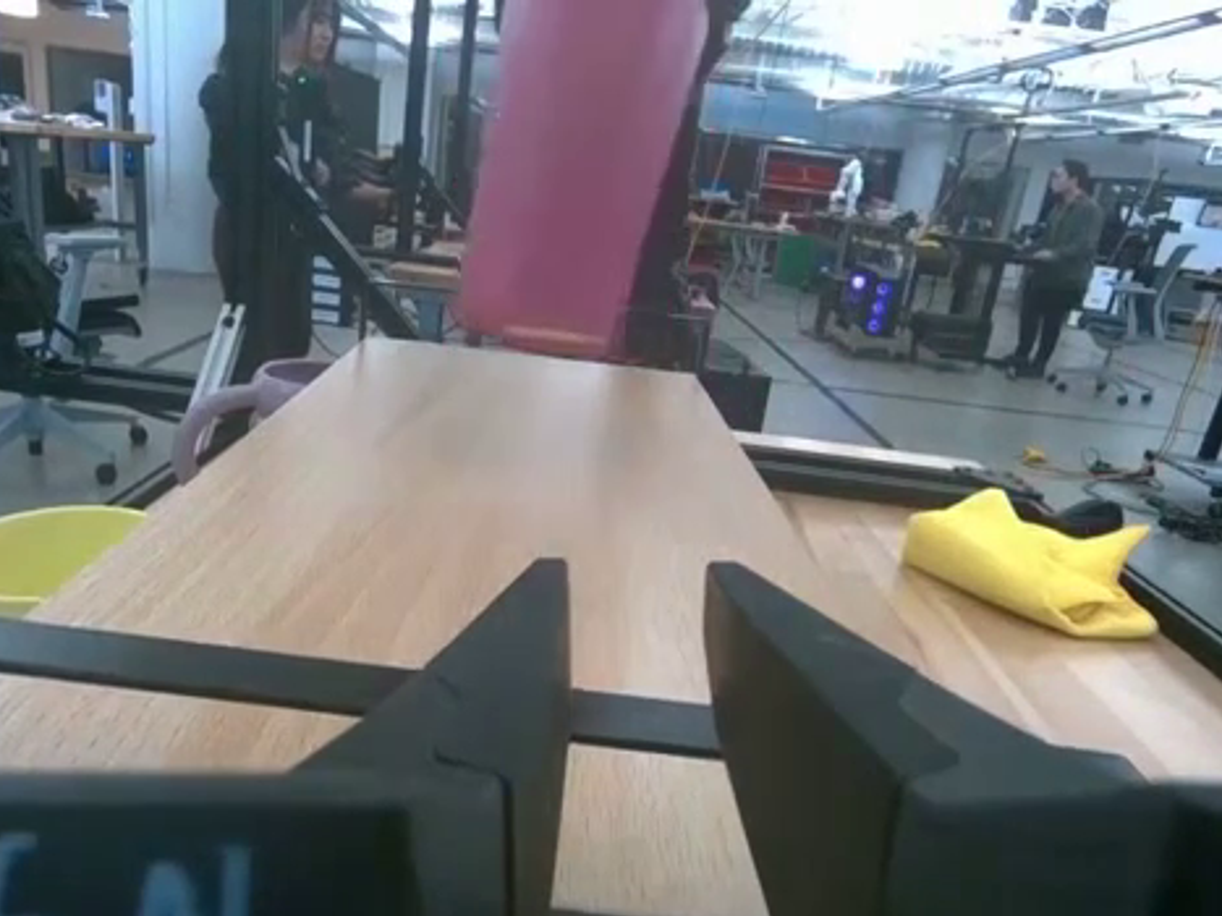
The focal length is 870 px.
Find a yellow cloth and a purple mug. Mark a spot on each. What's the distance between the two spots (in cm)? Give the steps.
Yellow cloth: at (1008, 561), depth ≈ 59.9 cm
Purple mug: at (270, 378), depth ≈ 55.9 cm
Difference across the image ≈ 51.4 cm
Depth difference = 59.9 − 55.9 = 4.0 cm
Straight-line distance = √(difference across the image² + depth difference²) = √(51.4² + 4.0²) = 51.6 cm
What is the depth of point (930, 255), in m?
5.137
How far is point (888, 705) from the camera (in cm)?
7.0
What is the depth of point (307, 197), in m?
0.758
